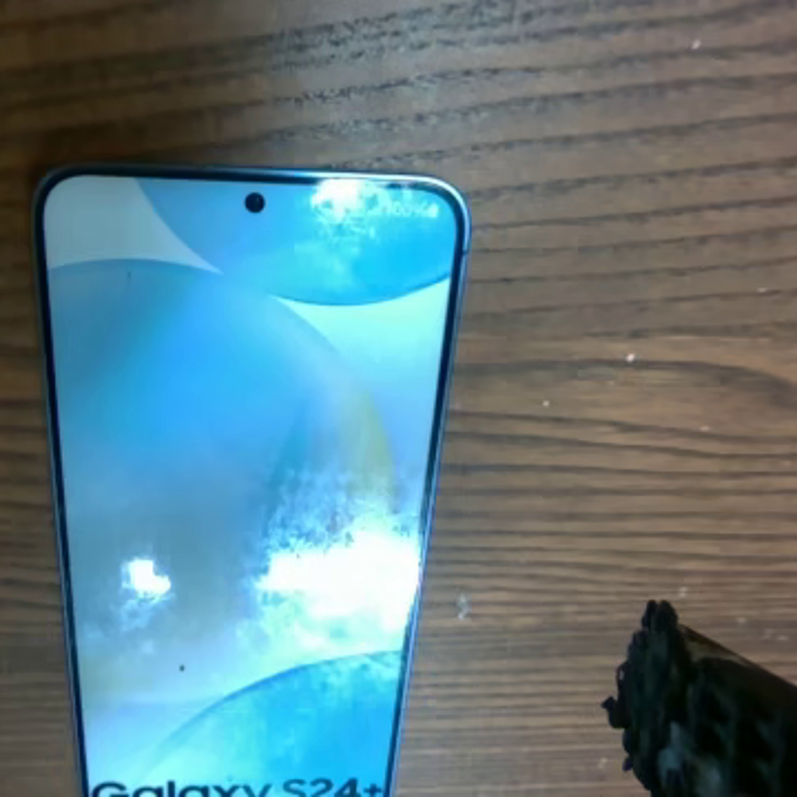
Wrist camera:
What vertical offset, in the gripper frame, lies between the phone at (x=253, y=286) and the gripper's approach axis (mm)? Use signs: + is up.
+34

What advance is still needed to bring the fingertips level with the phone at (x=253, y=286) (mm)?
53

